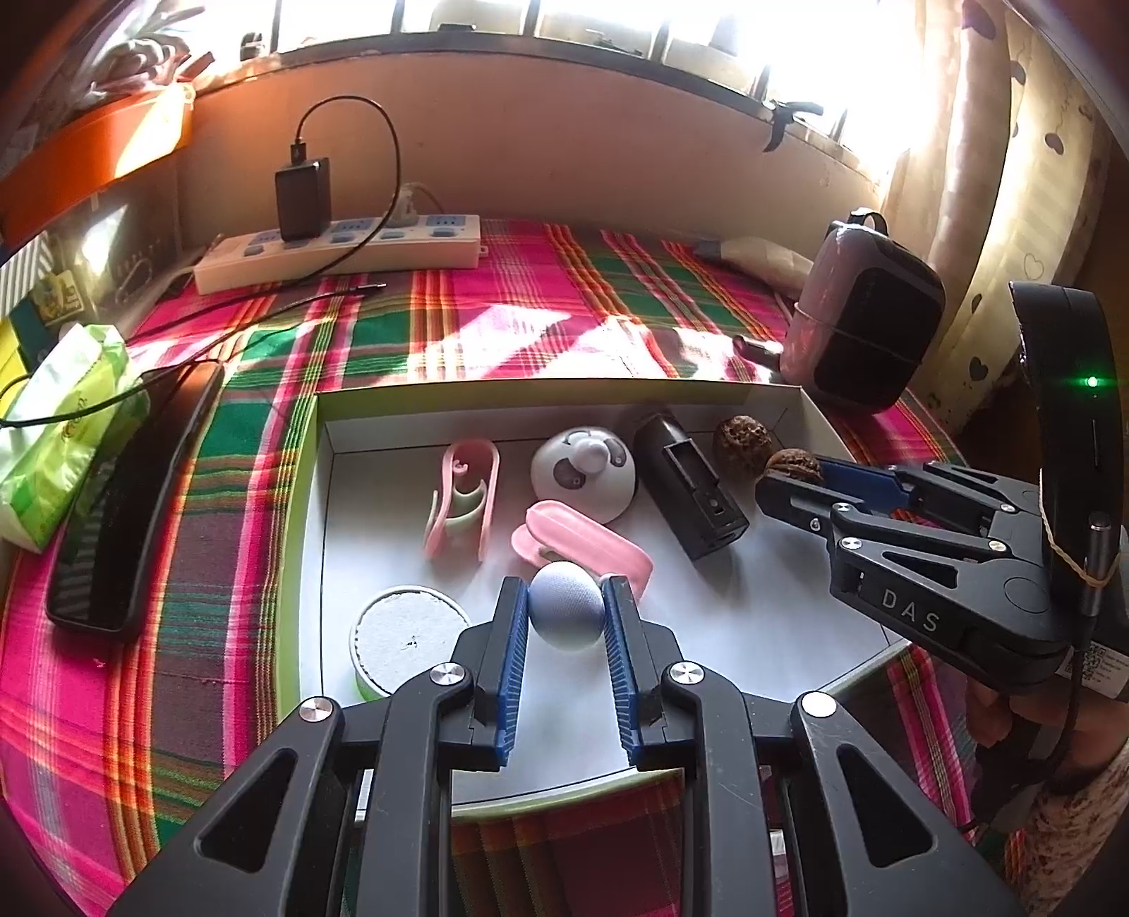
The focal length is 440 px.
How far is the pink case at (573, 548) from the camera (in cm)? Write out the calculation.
Physical size ≈ 4.6 cm
Edges: (525, 521), (645, 588)
Size in pixels = √((645 - 525)² + (588 - 521)²) = 137 px
Depth = focal length · physical size / size in pixels = 440 · 4.6 / 137 = 14.8 cm
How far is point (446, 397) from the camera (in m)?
0.166
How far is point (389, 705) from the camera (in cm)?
6.7
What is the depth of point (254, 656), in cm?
11.3
